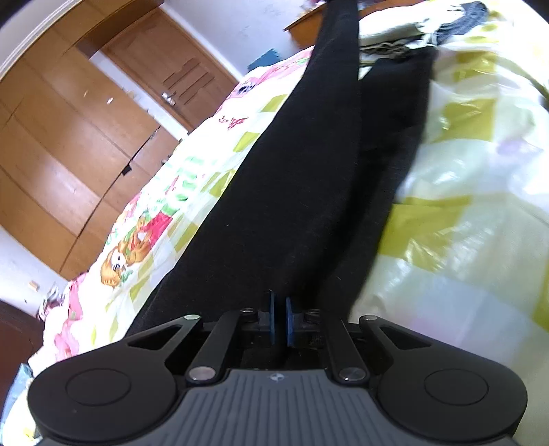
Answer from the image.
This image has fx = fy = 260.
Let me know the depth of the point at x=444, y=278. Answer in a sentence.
The distance between the camera and the point at x=444, y=278 comes out to 0.104 m.
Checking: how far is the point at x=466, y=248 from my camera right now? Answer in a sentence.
Relative to the camera, the point at x=466, y=248 sits at a depth of 0.104 m.
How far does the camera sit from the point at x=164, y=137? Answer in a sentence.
The distance from the camera to the point at x=164, y=137 is 2.001 m.
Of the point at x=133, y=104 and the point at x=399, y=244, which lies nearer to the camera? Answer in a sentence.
Between the point at x=399, y=244 and the point at x=133, y=104, the nearer to the camera turns out to be the point at x=399, y=244.
